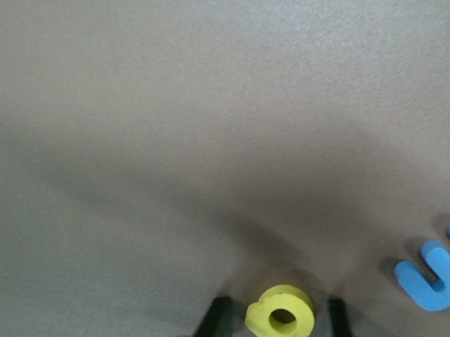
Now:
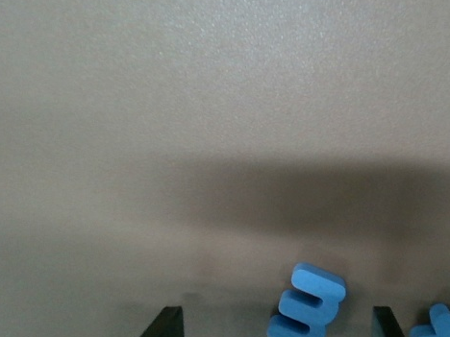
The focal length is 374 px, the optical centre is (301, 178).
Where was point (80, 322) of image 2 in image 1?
[188, 184]
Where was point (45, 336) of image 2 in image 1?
[139, 183]
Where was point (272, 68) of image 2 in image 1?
out of view
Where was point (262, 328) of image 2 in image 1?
[384, 270]
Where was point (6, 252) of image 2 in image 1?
[144, 67]
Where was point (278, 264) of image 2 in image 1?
[439, 210]
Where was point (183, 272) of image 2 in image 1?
[336, 177]
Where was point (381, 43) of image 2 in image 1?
out of view
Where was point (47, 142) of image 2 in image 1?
out of view
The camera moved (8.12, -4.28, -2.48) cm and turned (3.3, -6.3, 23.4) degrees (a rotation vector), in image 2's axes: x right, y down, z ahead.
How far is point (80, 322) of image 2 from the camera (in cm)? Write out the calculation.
Match in image 1: (188, 184)
Lens distortion: small
Without the rotation = (188, 184) rotated by (-3.3, 6.3, -23.4) degrees = (246, 240)
Disparity in x = 246 - 80 = 166 px
Pixels from centre = 246 - 301 = -55 px
Depth = (focal length * move right - pixels from centre * move ahead) / disparity = (374 * 8.12 - (-55) * (-2.48)) / 166 = (3036.88 - 136.4) / 166 = 2900.48 / 166 = 17.5 cm
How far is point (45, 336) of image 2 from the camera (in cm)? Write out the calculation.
Match in image 1: (139, 183)
Lens distortion: small
Without the rotation = (139, 183) rotated by (-3.3, 6.3, -23.4) degrees = (203, 257)
Disparity in x = 203 - 45 = 158 px
Pixels from centre = 203 - 301 = -98 px
Depth = (focal length * move right - pixels from centre * move ahead) / disparity = (374 * 8.12 - (-98) * (-2.48)) / 158 = (3036.88 - 243.04) / 158 = 2793.84 / 158 = 17.7 cm
